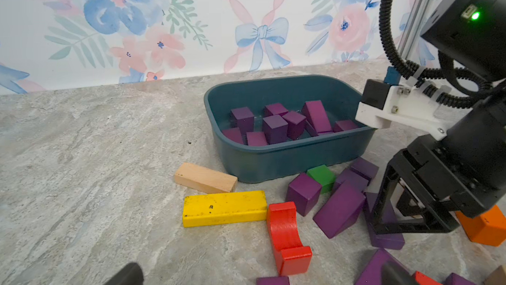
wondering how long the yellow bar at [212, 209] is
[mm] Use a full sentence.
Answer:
A ruler laid along the yellow bar at [212, 209] would read about 88 mm.
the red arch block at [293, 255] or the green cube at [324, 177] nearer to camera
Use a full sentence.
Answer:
Of the red arch block at [293, 255] and the green cube at [324, 177], nearest the camera position is the red arch block.
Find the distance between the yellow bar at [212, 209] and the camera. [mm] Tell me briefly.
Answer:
The yellow bar at [212, 209] sits 263 mm from the camera.
